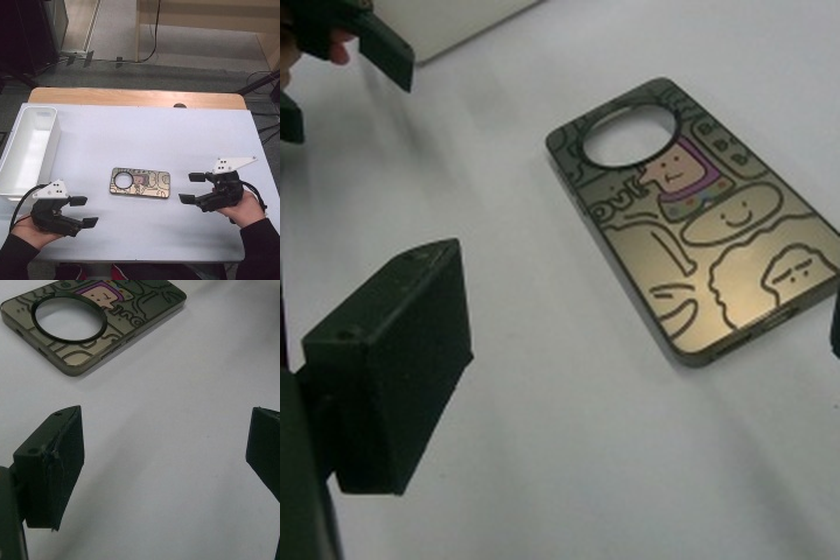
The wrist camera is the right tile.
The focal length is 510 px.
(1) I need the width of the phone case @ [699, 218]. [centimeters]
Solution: That'd be about 7.8 cm.
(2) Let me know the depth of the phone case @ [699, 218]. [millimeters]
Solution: It's roughly 215 mm from the lens.
